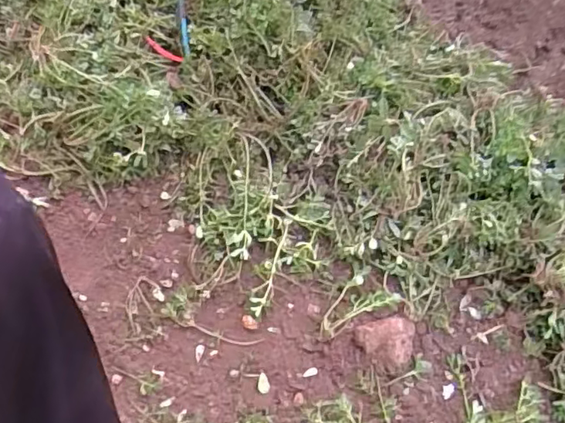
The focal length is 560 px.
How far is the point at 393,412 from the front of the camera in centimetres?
62.0

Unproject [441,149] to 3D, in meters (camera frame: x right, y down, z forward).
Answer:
(0.203, -0.080, 0.718)

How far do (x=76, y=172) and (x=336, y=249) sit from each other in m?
0.38

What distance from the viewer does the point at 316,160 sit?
0.76 meters

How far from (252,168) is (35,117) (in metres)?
0.32

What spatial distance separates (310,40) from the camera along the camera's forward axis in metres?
0.79

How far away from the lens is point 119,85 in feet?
2.50

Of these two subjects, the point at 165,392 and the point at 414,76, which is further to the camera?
the point at 414,76

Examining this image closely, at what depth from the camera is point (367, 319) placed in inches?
26.68

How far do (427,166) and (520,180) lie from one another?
0.11 meters

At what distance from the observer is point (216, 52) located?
0.78 metres

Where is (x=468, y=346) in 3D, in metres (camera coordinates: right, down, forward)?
(0.223, 0.162, 0.672)

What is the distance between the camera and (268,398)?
63.6 cm

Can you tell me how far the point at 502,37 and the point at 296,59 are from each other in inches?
15.59

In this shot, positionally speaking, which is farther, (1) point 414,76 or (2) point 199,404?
(1) point 414,76

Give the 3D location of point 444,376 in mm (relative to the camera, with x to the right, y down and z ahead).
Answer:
(193, 197, 669)

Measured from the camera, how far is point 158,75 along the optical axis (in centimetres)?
80.4

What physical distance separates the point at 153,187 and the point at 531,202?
1.612 feet

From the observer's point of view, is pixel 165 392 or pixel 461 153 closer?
pixel 165 392

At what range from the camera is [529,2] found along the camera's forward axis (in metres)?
0.97

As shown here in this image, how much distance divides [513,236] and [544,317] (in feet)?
0.33
